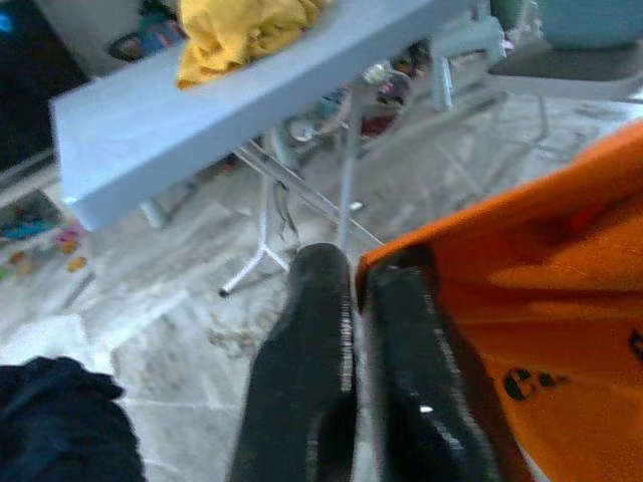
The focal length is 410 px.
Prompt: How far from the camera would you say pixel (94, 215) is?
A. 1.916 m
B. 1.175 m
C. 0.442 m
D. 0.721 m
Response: C

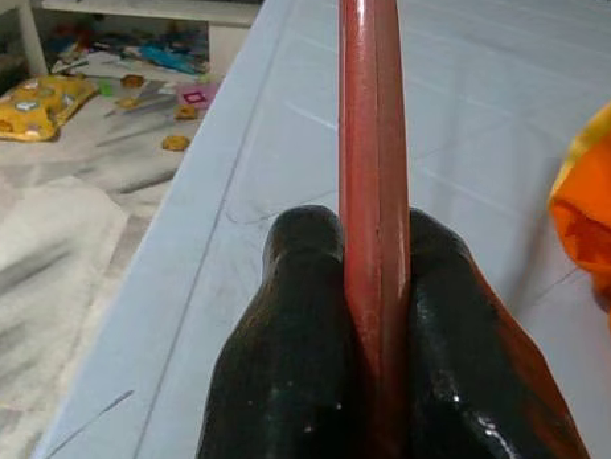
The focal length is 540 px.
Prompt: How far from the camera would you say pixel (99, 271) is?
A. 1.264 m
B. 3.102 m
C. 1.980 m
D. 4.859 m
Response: A

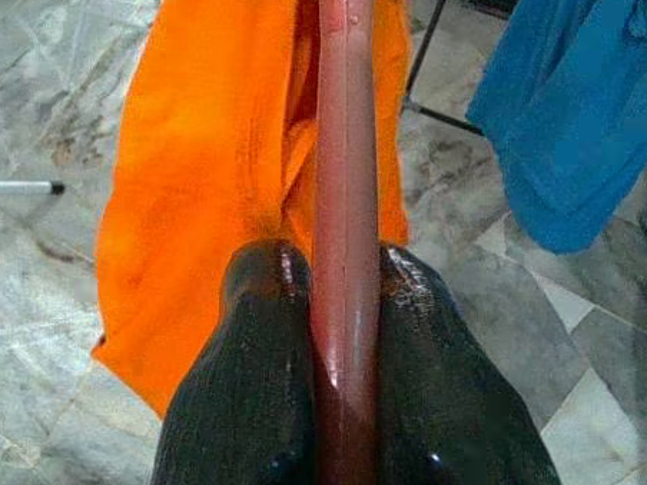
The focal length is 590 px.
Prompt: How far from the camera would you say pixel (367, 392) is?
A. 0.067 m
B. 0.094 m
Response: A

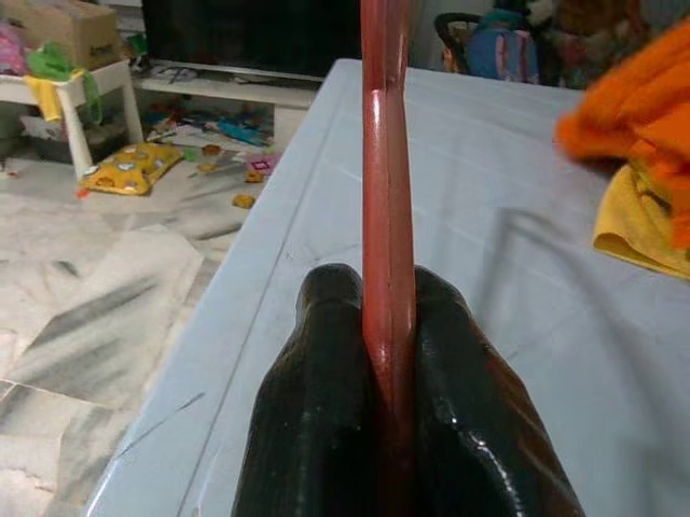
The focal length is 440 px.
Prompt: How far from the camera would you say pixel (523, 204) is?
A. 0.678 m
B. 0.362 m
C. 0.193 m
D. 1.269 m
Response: B

